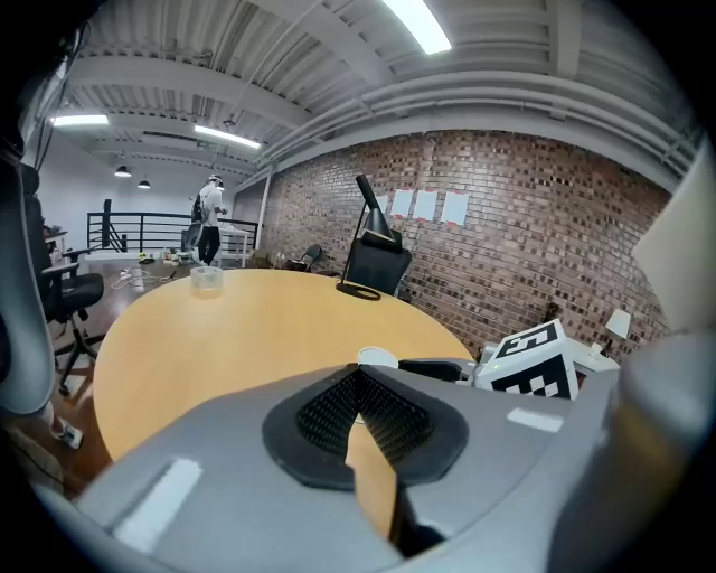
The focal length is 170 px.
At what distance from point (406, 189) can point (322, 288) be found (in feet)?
5.145

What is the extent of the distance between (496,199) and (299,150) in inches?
151.01

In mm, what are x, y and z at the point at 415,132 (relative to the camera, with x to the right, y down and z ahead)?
(695, -1780, 1523)

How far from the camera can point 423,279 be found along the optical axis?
5.306 ft

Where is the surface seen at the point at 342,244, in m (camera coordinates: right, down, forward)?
(-0.190, -0.555, 2.325)

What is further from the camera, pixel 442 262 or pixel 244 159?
pixel 244 159

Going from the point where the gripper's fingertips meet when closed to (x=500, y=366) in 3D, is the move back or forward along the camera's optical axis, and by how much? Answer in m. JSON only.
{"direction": "back", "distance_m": 0.022}

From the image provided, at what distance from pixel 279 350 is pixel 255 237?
4.840 metres

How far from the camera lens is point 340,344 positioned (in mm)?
375

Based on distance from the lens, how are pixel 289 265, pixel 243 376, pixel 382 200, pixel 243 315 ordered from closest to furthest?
pixel 243 376 → pixel 243 315 → pixel 382 200 → pixel 289 265

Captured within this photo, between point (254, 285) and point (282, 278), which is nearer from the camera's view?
point (254, 285)

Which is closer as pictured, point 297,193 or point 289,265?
point 289,265

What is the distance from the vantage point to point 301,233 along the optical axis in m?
2.998

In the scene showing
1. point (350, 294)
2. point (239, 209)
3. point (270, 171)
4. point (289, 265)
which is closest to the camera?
point (350, 294)

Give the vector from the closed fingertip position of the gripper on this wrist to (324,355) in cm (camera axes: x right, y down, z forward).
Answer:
(-7.2, 9.2, 21.4)

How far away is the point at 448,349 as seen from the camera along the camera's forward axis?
0.439m

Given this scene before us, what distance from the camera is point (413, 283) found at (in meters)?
1.690

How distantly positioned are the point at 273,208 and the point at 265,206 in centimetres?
58.4

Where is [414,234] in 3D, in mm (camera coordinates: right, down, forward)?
(600, -513, 1655)

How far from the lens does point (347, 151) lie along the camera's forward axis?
2210 mm

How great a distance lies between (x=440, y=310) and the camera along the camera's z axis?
1.514 m

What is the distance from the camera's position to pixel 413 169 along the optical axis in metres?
1.600

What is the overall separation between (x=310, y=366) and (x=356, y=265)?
1209mm

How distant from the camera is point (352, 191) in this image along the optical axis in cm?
217.4

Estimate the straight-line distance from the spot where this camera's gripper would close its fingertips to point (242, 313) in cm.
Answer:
41.1

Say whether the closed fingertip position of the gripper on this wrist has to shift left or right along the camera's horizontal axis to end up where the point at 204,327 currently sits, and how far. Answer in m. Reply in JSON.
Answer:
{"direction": "left", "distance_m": 0.338}

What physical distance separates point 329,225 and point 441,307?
75.99 inches
